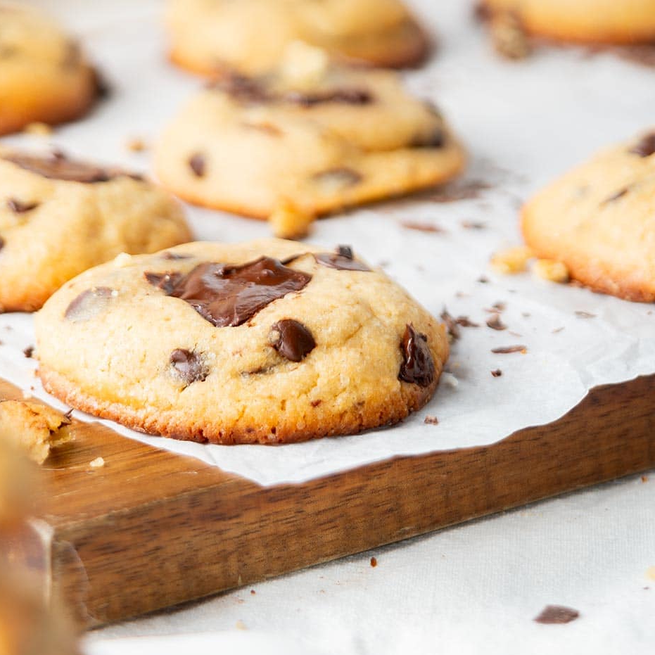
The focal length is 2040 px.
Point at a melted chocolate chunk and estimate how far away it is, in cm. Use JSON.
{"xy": [231, 288], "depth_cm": 38.2}
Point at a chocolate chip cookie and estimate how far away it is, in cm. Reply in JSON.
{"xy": [241, 343], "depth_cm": 36.6}
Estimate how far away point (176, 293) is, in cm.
38.2
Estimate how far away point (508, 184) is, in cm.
47.2
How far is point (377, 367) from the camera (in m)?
0.367
